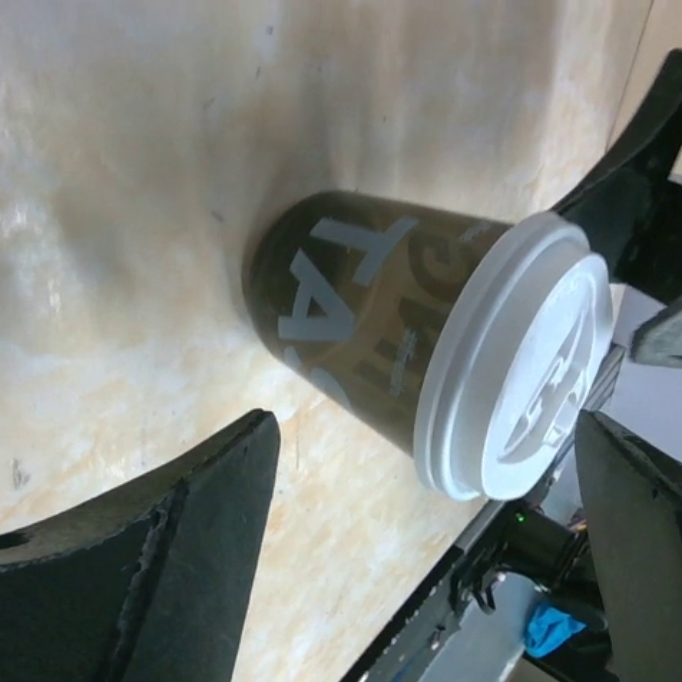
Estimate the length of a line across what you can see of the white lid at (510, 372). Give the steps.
True span: about 8.5 cm
Edges: (456, 497), (575, 226)
Span in the image = sqrt((575 - 456)^2 + (497 - 226)^2) = 296 px
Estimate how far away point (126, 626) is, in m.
0.07
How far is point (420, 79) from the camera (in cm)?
24.8
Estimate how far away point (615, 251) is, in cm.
26.7
